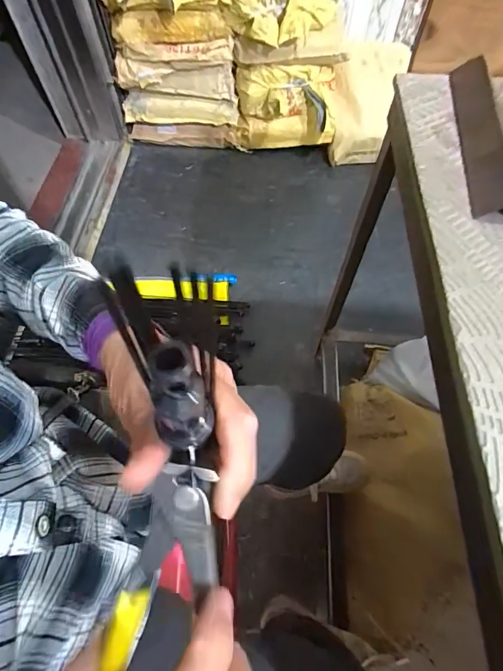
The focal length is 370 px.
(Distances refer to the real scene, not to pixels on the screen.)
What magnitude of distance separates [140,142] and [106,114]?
0.173 metres

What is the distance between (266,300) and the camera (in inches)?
48.87

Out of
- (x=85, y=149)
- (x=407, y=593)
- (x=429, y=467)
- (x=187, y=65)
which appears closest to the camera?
(x=407, y=593)

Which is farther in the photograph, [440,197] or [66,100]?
[66,100]

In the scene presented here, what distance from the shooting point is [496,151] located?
356 mm

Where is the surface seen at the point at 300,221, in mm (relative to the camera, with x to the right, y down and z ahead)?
(195, -465, 1489)

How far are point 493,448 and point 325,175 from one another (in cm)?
156.7

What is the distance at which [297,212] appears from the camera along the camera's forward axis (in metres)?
1.521

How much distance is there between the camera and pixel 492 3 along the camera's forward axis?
389mm

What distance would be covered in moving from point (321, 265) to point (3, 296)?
1.145 meters

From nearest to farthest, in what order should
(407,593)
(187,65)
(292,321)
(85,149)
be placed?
(407,593) → (292,321) → (187,65) → (85,149)

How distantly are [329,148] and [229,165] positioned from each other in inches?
17.52

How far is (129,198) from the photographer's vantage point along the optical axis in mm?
1494

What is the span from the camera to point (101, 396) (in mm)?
469

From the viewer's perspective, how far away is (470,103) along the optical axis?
1.337 ft

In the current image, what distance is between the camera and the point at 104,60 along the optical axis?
139.0 centimetres

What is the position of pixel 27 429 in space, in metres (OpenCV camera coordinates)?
(-0.145, 0.060, 0.243)

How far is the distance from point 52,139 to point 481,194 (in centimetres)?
204.7

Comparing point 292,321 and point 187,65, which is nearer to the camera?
point 292,321

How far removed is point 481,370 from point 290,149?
1.636 meters

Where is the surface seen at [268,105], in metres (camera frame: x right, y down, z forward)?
(0.064, -0.880, 1.391)

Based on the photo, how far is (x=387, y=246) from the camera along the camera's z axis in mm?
1386
